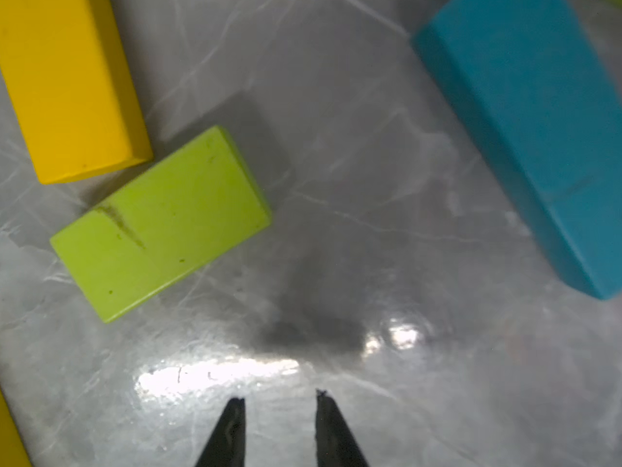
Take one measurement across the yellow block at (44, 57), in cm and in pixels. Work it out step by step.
Real span ≈ 3.2 cm
Opposite edges: (0, 70), (119, 36)
Span in the image = √((119 − 0)² + (70 − 36)²) = 124 px
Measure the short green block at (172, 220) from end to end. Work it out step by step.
Real span ≈ 6.1 cm
Opposite edges: (77, 283), (248, 171)
Span in the image = √((248 − 77)² + (283 − 171)²) = 204 px
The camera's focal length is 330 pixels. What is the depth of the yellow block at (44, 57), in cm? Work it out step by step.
Distance from the camera = focal length × real span / span in the image = 330 × 3.2 / 124 = 8.5 cm
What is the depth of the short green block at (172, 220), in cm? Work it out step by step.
Distance from the camera = focal length × real span / span in the image = 330 × 6.1 / 204 = 9.9 cm
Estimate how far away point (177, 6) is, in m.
0.097
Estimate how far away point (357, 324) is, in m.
0.112
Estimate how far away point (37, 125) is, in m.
0.090
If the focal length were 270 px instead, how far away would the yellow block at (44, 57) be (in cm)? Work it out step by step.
Distance from the camera = focal length × real span / span in the image = 270 × 3.2 / 124 = 7.0 cm
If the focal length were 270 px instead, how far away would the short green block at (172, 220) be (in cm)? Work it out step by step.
Distance from the camera = focal length × real span / span in the image = 270 × 6.1 / 204 = 8.1 cm
